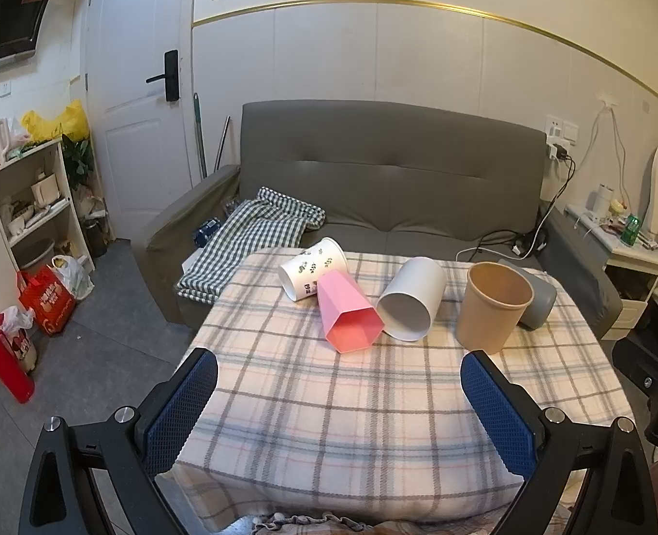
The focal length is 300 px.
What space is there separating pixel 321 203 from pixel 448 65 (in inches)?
28.14

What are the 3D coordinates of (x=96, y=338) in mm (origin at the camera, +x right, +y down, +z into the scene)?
(-985, 299, 949)

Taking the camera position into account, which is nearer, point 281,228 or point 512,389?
point 512,389

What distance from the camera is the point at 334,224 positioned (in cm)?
106.0

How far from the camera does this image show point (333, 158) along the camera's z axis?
1.00 metres

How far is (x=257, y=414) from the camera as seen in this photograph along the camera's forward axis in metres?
0.26

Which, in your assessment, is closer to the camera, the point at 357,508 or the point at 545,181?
the point at 357,508

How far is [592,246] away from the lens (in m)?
0.79

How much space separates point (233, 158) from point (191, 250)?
1.693ft

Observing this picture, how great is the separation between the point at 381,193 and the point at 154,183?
119.2 centimetres

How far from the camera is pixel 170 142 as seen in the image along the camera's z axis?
121.4 centimetres

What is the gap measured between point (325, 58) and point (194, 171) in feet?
2.60

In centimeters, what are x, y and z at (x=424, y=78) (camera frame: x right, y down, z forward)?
(33.8, -68.2, 87.5)

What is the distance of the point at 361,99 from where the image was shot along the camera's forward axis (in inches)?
38.21

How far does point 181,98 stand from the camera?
3.548ft

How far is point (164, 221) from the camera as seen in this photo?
793mm

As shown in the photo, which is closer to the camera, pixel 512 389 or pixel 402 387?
pixel 512 389

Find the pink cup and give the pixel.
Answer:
[348, 313]
